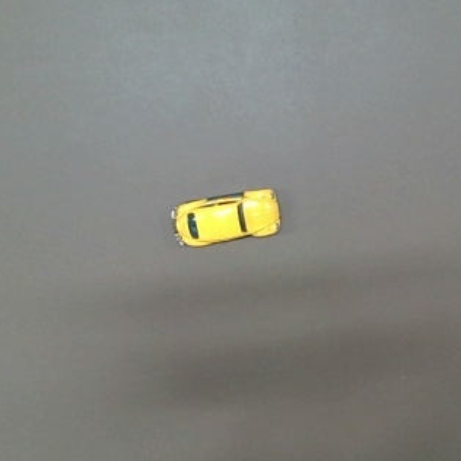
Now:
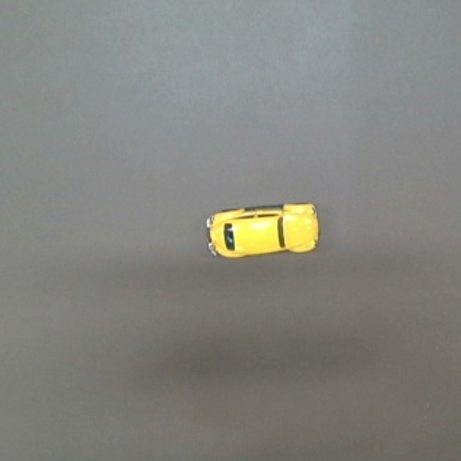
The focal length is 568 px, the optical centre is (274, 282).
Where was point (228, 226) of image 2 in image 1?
[191, 216]
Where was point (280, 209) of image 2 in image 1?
[241, 196]
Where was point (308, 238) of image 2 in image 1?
[269, 222]
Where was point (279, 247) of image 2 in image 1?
[241, 232]
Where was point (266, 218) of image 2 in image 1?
[226, 205]
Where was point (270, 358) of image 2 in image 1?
[245, 342]
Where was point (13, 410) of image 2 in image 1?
[4, 410]
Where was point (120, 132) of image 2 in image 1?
[83, 134]
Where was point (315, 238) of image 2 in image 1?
[277, 222]
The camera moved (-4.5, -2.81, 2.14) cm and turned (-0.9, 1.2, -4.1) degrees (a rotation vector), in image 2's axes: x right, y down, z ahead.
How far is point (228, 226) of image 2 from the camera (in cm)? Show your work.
In image 1: (191, 216)
Lens distortion: small
Corrected for the turn = (191, 216) rotated by (0.9, -1.2, 4.1) degrees = (184, 200)
Parallax in x = 184 - 228 = -44 px
Pixels from centre = 184 - 274 = -90 px
Depth = (focal length * move right - pixels from centre * move ahead) / parallax = (568 * (-4.5) - (-90) * 2.14) / (-44) = (-2556 - (-192.6)) / (-44) = -2363.4 / (-44) = 53.7 cm
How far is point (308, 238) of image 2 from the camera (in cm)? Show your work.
In image 1: (269, 222)
Lens distortion: small
Corrected for the turn = (269, 222) rotated by (0.9, -1.2, 4.1) degrees = (262, 212)
Parallax in x = 262 - 308 = -46 px
Pixels from centre = 262 - 274 = -12 px
Depth = (focal length * move right - pixels from centre * move ahead) / parallax = (568 * (-4.5) - (-12) * 2.14) / (-46) = (-2556 - (-25.68)) / (-46) = -2530.32 / (-46) = 55.0 cm
